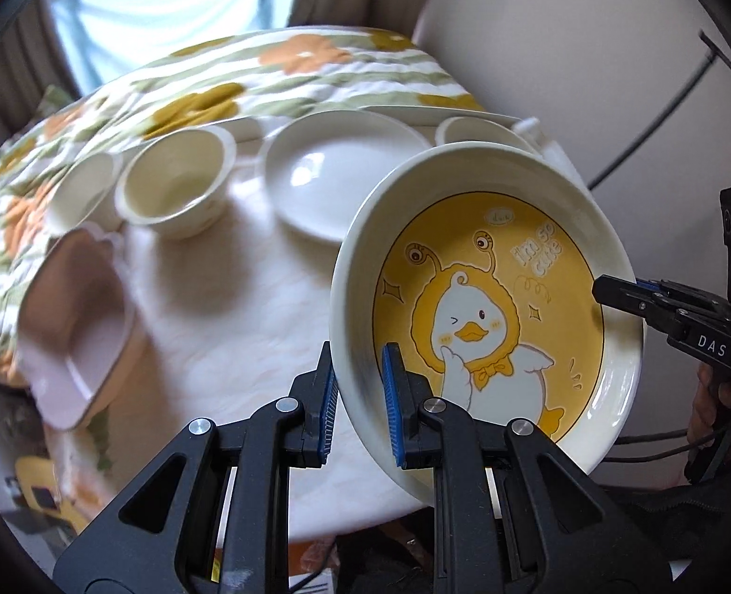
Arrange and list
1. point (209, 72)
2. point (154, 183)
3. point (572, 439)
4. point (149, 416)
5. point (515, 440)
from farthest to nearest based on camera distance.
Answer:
1. point (209, 72)
2. point (154, 183)
3. point (149, 416)
4. point (572, 439)
5. point (515, 440)

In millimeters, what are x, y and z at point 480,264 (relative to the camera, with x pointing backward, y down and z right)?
(-146, -17, 61)

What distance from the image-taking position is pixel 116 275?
0.476ft

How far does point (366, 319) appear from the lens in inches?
4.95

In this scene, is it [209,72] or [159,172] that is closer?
[159,172]

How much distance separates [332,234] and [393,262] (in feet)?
0.373

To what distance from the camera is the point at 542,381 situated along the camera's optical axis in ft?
0.442

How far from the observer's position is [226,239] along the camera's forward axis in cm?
22.9

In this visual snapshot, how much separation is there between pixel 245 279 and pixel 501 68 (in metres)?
0.984

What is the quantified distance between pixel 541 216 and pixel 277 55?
903 mm

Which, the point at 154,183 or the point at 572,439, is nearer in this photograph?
the point at 572,439

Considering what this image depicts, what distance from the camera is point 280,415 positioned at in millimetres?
75

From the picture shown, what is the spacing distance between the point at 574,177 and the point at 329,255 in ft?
1.049

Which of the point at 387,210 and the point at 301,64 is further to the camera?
the point at 301,64

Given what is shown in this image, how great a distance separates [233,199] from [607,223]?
30.9 centimetres

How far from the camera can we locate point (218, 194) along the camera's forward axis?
0.195 m

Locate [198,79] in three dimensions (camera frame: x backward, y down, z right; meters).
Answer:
(-0.546, -0.613, -0.483)

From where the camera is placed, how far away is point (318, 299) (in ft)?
0.739

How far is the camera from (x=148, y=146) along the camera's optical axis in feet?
0.601

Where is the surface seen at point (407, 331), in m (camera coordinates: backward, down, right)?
(-0.132, 0.016, 0.019)

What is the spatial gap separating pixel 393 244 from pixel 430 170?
0.042m

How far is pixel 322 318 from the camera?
0.724 ft

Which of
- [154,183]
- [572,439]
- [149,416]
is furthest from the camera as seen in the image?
[154,183]
